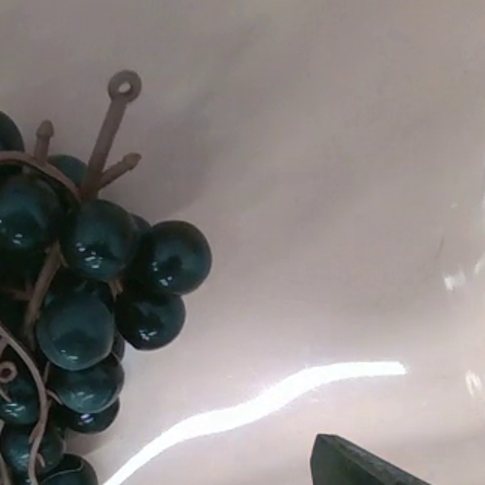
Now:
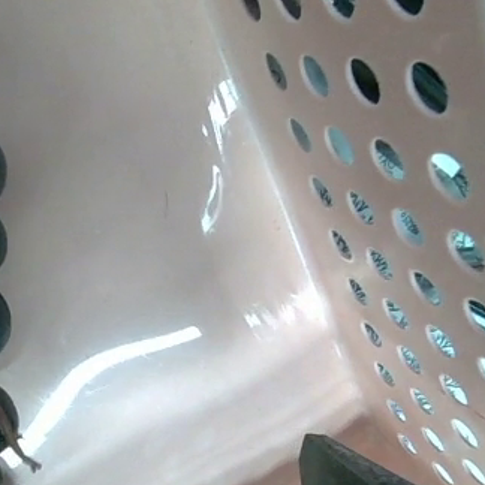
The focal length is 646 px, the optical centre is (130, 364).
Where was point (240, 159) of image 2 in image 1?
out of view
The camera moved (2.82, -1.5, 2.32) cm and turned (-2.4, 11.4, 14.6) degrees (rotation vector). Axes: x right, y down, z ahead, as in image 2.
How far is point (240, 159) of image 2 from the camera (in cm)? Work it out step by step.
Same point in image 1: out of view, so can't triangulate
Estimated depth ≈ 16.2 cm
